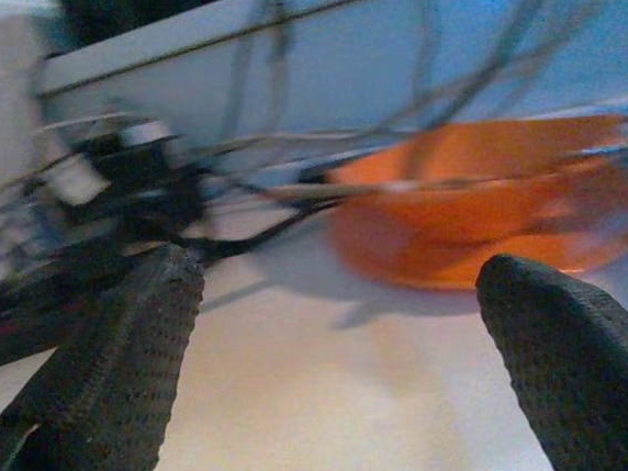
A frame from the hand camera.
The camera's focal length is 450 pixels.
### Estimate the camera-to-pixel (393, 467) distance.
17.5 cm

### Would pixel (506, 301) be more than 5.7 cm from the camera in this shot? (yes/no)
Yes

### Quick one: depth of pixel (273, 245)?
41.8 cm

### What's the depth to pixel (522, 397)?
8.5 cm

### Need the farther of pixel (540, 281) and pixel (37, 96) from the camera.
Pixel (37, 96)

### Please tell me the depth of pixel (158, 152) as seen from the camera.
51.7 cm

